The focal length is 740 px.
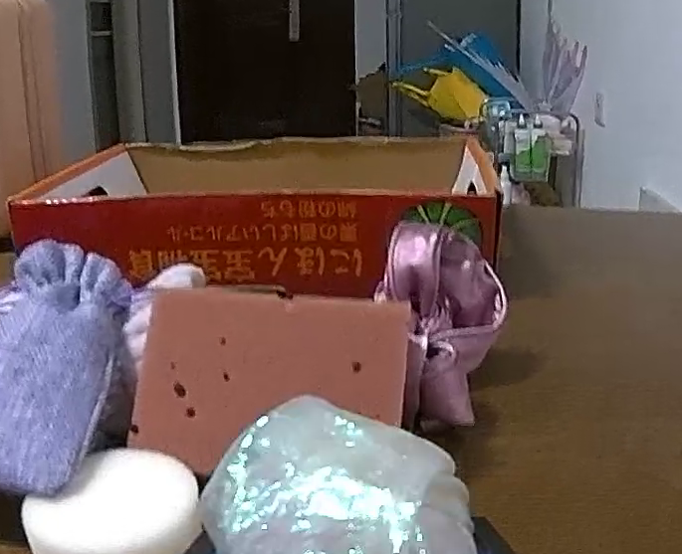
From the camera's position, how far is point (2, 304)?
0.320 metres

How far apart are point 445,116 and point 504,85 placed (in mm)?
383

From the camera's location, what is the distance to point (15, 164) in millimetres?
599

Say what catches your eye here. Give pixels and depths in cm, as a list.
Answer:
- iridescent pouch (339, 548): 10.7 cm

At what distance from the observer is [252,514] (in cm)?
11.4

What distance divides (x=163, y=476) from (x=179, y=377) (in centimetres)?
4.6

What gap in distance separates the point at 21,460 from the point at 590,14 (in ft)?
6.689

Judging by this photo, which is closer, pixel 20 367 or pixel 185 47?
pixel 20 367

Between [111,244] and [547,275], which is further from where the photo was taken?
[547,275]

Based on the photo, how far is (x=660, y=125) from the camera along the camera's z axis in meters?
1.441

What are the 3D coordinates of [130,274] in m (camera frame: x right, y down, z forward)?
(-0.138, -0.004, 0.477)

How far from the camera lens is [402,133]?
10.188ft

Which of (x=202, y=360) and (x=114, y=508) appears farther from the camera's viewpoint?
(x=202, y=360)

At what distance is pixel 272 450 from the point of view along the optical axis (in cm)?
12.3

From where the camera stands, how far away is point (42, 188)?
51.5cm

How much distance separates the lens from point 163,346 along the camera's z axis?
0.898 ft

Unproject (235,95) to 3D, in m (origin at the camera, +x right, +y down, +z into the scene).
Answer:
(-0.699, -1.215, 4.821)

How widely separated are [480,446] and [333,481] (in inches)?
8.07
